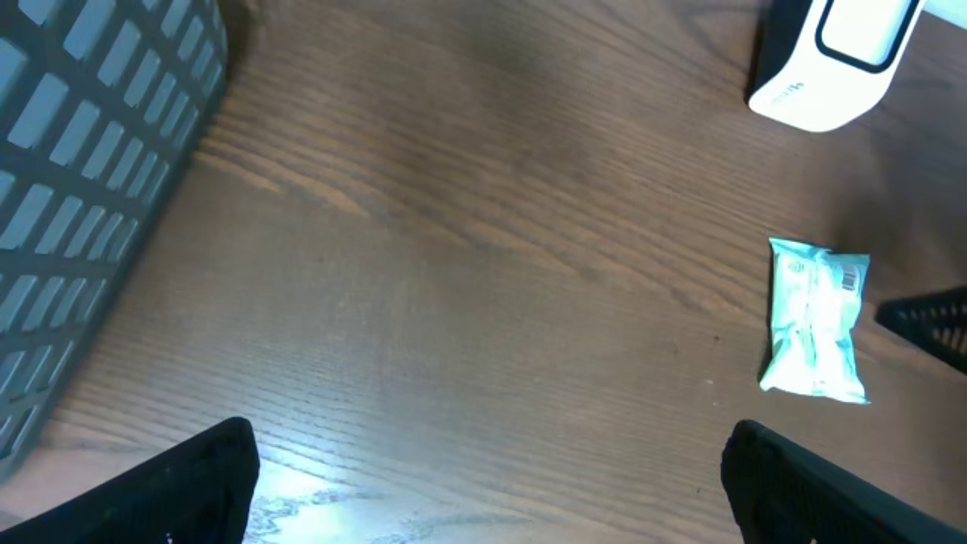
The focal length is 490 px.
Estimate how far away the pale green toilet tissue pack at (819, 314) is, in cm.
43.3
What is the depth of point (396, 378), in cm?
34.6
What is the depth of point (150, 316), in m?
0.315
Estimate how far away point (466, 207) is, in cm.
36.7
